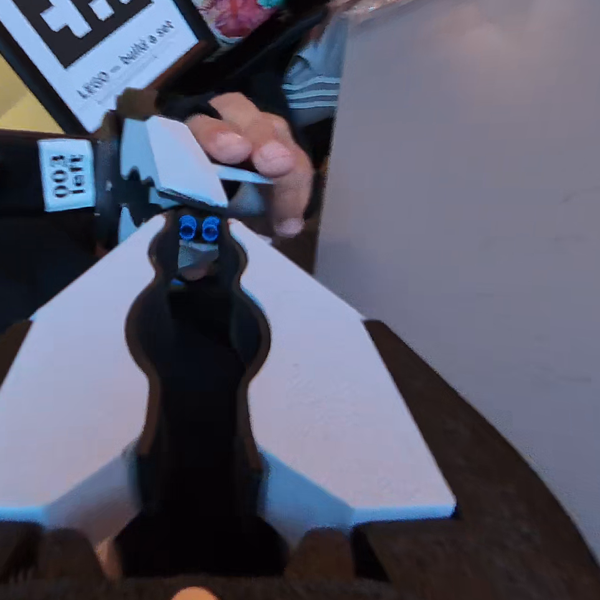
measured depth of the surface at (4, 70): 229 cm
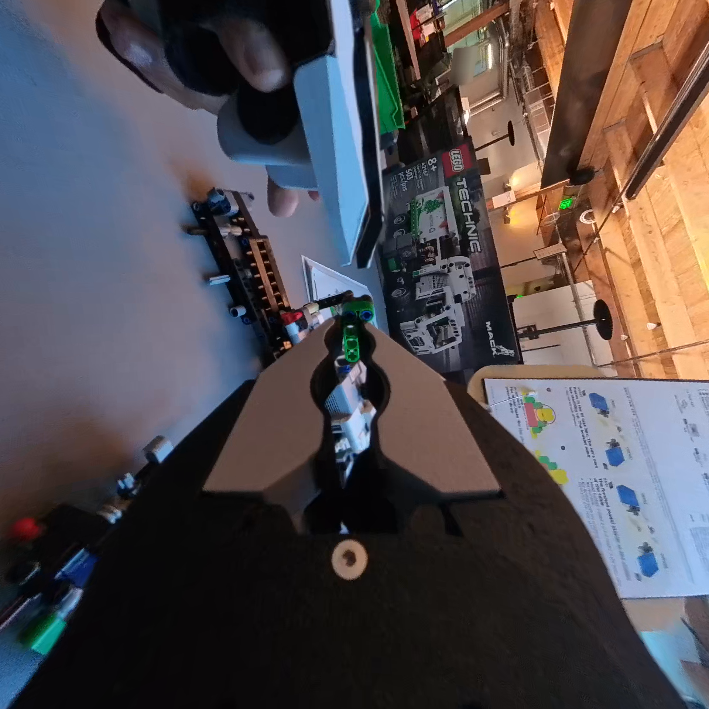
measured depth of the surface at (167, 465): 7 cm
